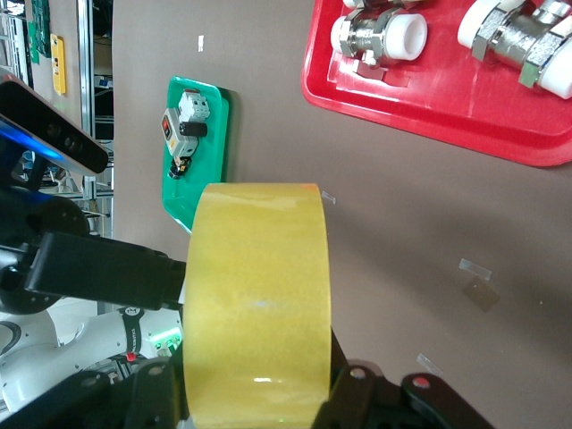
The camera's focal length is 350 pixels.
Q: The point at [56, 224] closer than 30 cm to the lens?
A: yes
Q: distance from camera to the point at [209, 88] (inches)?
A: Approximately 26.6 in.
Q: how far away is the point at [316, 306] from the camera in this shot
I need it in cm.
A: Maybe 11.9 cm.
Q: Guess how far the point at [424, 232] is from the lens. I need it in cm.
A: 38.4 cm or so.
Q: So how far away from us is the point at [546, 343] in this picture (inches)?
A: 12.0 in, roughly.
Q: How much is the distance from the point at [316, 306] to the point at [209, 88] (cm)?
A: They're about 64.6 cm apart.
